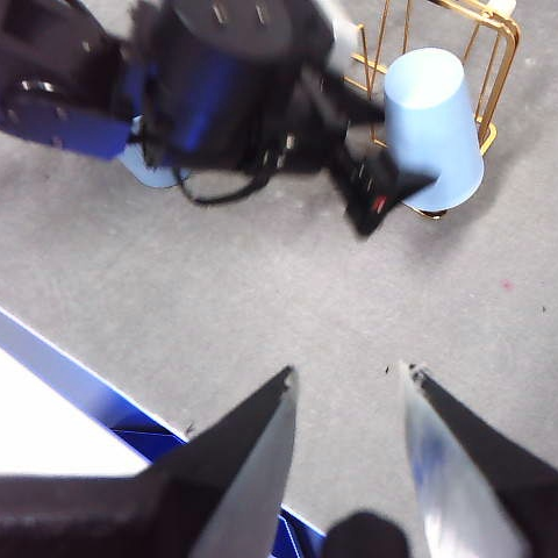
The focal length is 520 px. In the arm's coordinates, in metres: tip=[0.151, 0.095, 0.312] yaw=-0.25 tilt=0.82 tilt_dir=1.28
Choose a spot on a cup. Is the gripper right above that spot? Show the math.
Cup: at (436, 122)
Going straight down, the gripper lands at: (336, 491)
Offset right in the picture ≈ 0.061 m
Offset up in the picture ≈ 0.229 m
Picture right, in the arm's axes = (cos(yaw), sin(yaw)) = (cos(-0.25), sin(-0.25)) = (0.969, -0.247)
Picture up, in the arm's axes = (-sin(yaw), cos(yaw)) = (0.247, 0.969)
Move = offset right × picture right + offset up × picture up = 0.061 × (0.969, -0.247) + 0.229 × (0.247, 0.969) = (0.116, 0.207) m
New position = tip + move = (0.151, 0.095) + (0.116, 0.207) = (0.267, 0.302) m
Length of the move = √(0.116² + 0.207²) = 0.237 m
Lined up (within 0.02 m)? 0.237 ≥ 0.02, so no
